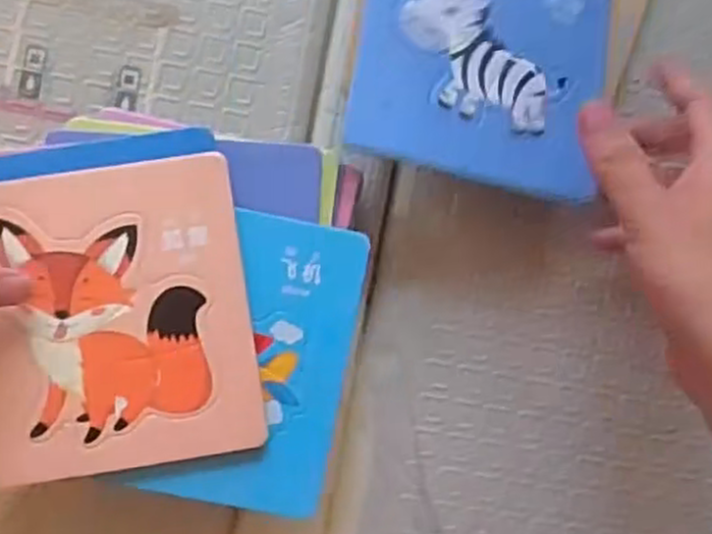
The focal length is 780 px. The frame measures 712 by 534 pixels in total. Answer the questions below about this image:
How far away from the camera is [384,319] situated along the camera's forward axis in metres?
0.397

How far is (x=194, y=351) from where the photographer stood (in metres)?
0.320

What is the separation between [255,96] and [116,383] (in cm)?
15.7

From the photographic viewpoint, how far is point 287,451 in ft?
1.076

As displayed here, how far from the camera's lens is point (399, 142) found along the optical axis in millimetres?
352

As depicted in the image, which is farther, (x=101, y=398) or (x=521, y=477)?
(x=521, y=477)

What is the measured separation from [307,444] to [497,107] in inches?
6.84

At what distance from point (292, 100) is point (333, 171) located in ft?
0.205

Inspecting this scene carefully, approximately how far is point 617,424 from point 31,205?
0.299 metres

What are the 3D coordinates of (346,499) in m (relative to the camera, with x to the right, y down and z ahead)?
(-0.006, 0.116, 0.389)

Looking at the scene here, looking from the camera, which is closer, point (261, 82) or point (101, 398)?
point (101, 398)

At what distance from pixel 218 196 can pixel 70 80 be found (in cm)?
11.4

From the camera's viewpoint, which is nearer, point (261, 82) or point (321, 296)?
point (321, 296)

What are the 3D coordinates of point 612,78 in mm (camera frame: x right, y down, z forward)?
(124, -93, 398)

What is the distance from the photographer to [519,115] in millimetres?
365

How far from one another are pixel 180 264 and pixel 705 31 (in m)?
0.297

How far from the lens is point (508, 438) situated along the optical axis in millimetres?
395

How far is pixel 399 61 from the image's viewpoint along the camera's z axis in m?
0.356

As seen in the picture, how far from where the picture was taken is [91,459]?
312mm

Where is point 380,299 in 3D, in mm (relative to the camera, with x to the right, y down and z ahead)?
(11, 17, 398)

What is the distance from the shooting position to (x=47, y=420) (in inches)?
12.23
